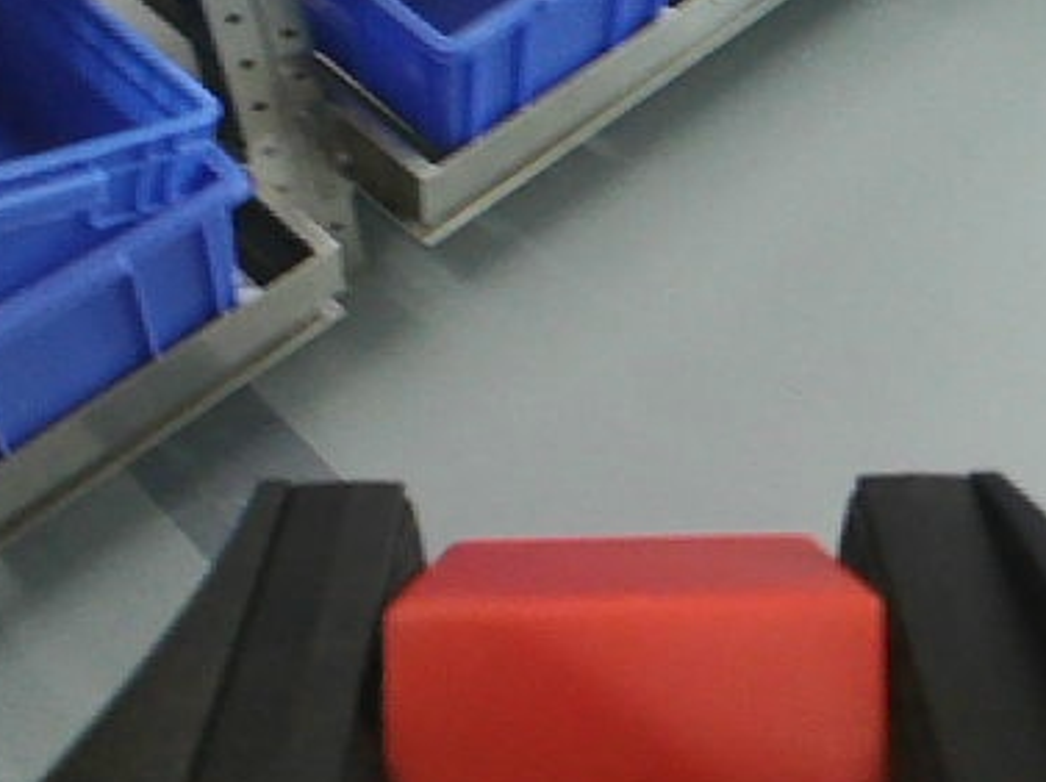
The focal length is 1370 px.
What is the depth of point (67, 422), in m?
1.093
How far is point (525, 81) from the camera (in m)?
1.340
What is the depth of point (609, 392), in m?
1.377
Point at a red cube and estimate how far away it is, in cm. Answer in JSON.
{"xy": [633, 722], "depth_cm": 9.3}
